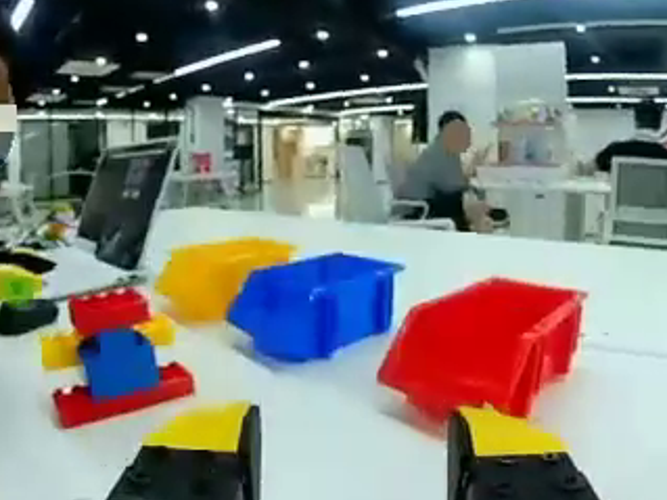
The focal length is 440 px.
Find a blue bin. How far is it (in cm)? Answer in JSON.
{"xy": [304, 308], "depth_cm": 41.3}
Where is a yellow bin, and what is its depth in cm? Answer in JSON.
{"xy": [201, 281], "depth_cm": 52.1}
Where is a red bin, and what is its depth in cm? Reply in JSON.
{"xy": [475, 346], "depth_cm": 40.5}
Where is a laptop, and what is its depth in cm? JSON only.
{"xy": [130, 176], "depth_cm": 79.3}
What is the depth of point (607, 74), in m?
4.71
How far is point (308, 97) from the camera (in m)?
5.09
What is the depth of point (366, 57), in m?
5.13
